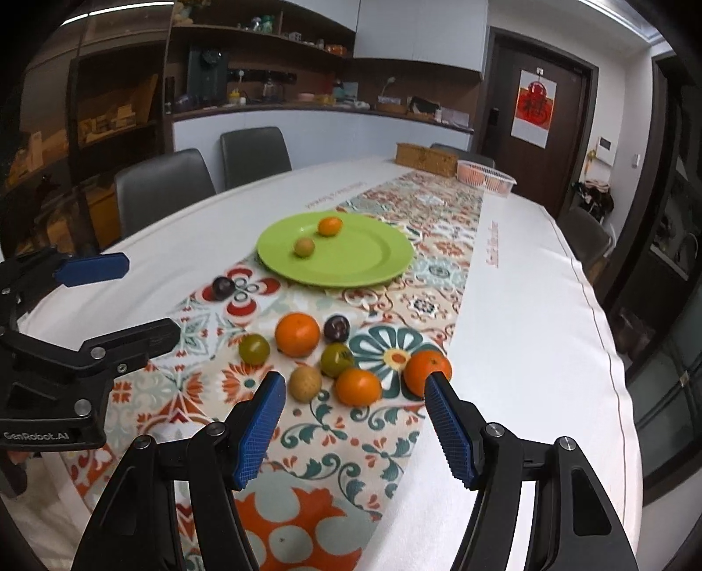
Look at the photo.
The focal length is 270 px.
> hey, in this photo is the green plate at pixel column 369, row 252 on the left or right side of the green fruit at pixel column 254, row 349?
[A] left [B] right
[B]
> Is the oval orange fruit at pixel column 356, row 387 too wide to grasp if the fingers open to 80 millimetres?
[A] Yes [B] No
[B]
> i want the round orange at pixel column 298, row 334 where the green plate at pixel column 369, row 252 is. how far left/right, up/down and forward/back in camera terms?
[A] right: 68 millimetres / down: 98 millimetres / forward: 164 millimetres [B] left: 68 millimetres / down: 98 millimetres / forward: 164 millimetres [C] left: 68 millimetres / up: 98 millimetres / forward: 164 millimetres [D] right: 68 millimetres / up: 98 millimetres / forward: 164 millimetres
[D]
